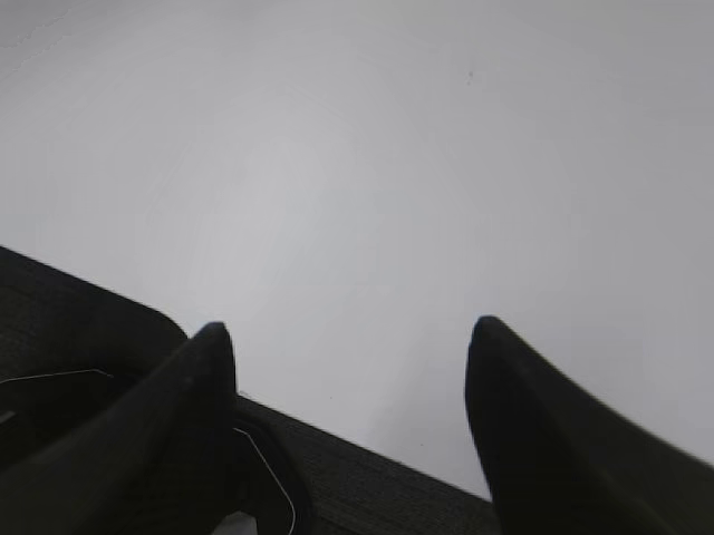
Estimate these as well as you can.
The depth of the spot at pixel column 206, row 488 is 4.0 in.
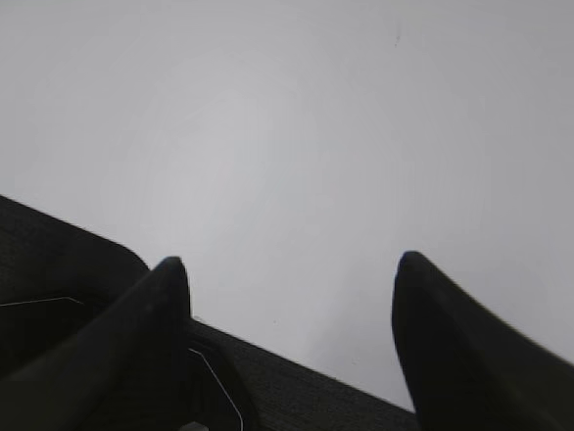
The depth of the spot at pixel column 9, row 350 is 27.3 in.
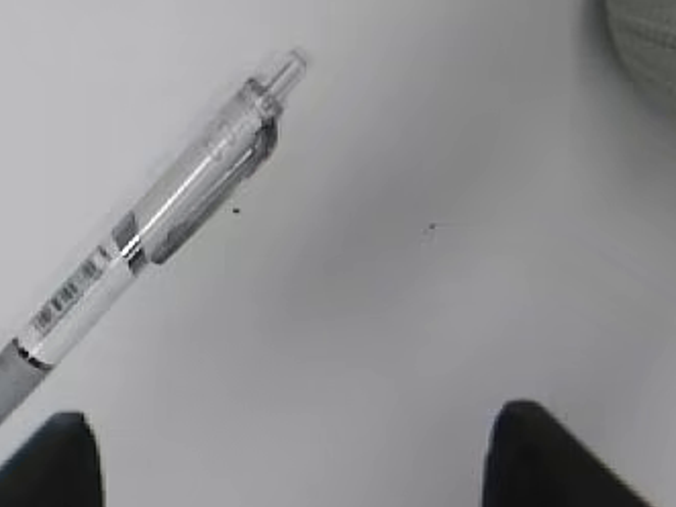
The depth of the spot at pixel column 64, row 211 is 9.2 in.
